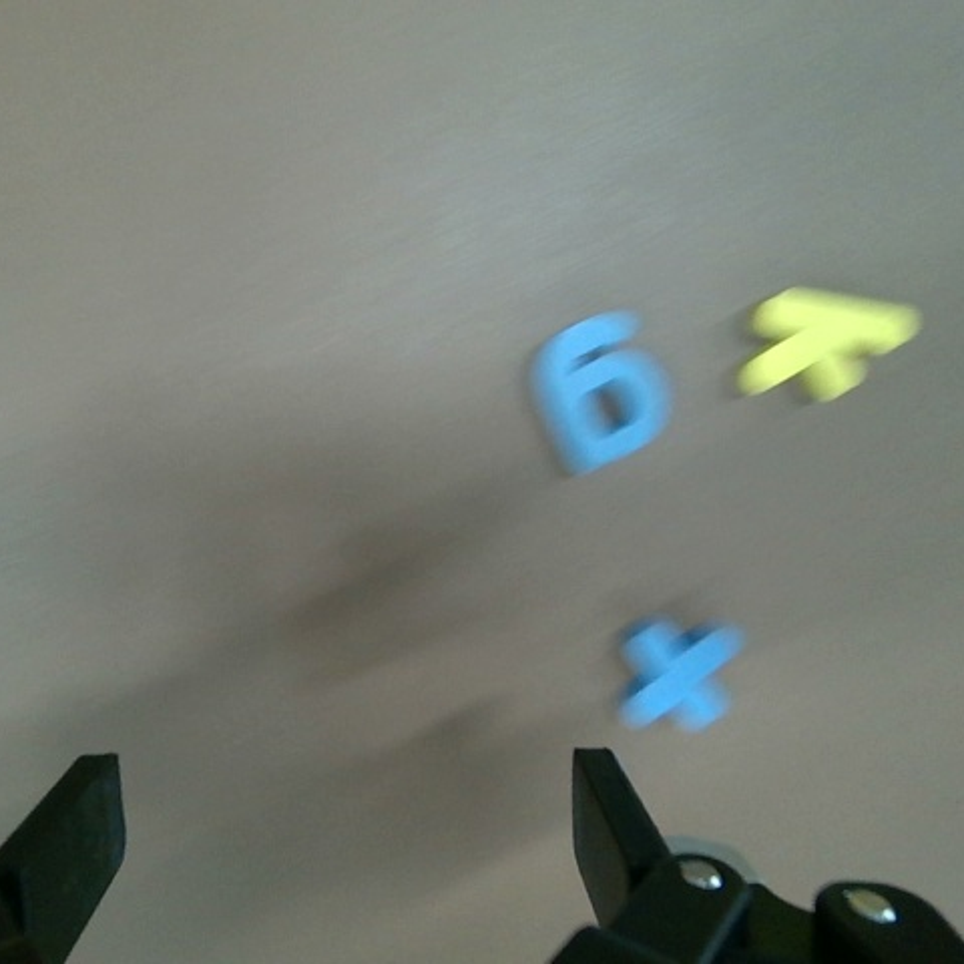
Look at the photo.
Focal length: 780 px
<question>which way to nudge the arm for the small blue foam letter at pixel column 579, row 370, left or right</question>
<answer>right</answer>
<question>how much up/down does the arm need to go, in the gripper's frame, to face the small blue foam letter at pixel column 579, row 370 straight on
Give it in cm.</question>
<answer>8.4 cm up</answer>
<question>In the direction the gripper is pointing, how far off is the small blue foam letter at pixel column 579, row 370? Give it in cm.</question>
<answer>2.4 cm</answer>
